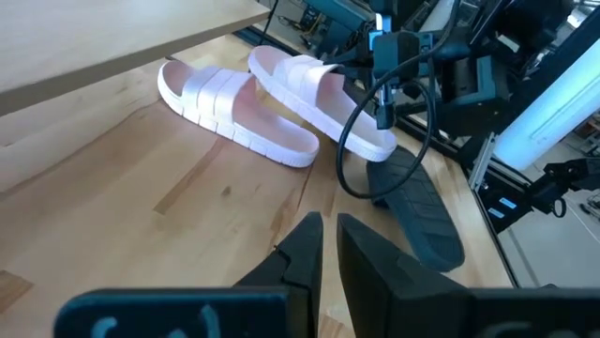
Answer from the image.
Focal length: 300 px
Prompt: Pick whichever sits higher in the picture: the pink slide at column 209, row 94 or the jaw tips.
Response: In the picture, the pink slide at column 209, row 94 appears higher than the jaw tips.

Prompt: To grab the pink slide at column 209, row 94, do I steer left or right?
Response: Left, no doubt.

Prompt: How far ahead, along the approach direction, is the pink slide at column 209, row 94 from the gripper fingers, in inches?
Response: 11.7 inches more.

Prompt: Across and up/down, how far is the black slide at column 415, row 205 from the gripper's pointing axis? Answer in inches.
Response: Move the gripper 5.5 inches right and 4.9 inches down.

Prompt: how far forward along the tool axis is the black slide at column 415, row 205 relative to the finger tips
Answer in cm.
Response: About 26.8 centimetres, forward only.

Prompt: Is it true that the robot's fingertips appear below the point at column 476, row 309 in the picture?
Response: No.

